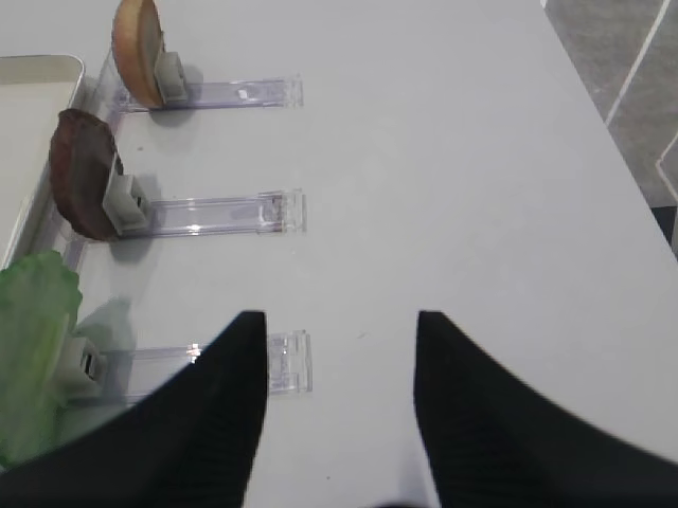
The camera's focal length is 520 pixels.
how far r the fingers from the lettuce near (x=37, y=350)
[cm] Digits only. 22.5
